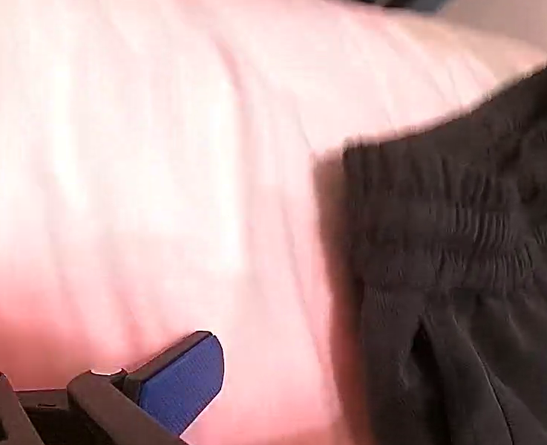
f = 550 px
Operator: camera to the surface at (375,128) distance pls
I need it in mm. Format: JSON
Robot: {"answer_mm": 255}
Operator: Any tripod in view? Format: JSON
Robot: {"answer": false}
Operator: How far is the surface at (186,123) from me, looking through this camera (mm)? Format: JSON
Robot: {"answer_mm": 178}
